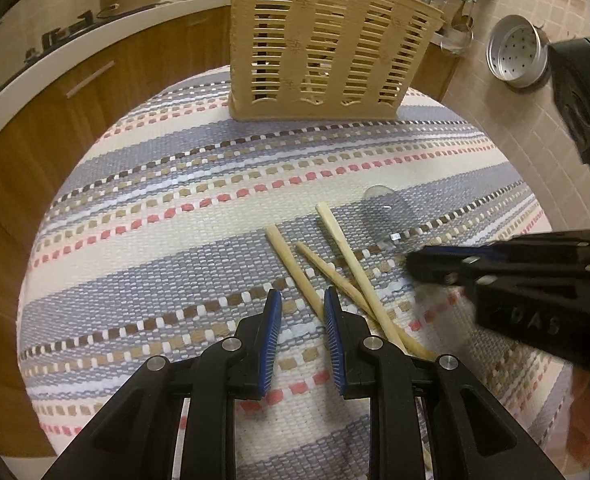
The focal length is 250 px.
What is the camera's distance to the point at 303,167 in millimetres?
189

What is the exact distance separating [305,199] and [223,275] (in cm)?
7.7

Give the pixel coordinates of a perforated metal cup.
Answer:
(516, 57)

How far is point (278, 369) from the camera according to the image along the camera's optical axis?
11.5cm

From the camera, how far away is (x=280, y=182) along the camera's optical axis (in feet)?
0.583

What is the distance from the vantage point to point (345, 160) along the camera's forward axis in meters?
0.199

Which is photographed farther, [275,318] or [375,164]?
[375,164]

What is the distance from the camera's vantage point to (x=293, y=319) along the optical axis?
0.427 feet

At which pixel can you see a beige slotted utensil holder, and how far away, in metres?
[323,48], 0.160 metres

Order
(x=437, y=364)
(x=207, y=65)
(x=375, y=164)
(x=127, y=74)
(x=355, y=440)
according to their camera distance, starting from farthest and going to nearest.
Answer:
(x=207, y=65) > (x=127, y=74) > (x=375, y=164) > (x=355, y=440) > (x=437, y=364)

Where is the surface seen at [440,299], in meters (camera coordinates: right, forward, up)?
(0.098, 0.145, -0.041)

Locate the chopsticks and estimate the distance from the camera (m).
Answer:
(354, 263), 0.147 m

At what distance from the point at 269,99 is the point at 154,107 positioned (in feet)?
0.444

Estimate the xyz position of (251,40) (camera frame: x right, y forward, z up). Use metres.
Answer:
(-0.035, 0.145, 0.153)

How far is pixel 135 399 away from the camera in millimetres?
50

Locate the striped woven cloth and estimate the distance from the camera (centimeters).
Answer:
(142, 210), 15.2 centimeters

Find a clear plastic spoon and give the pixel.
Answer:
(383, 210)

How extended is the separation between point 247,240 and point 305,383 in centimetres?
8.9

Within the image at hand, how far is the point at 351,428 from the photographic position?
101 millimetres

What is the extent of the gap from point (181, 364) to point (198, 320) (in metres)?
0.051

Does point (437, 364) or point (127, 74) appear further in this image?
point (127, 74)

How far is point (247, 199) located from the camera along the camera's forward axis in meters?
0.167
